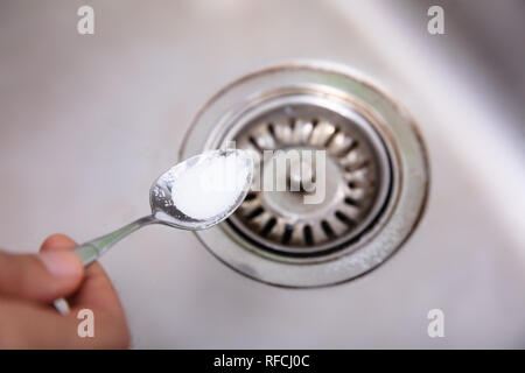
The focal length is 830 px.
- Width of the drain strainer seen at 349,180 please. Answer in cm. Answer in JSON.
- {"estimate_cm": 11.7}
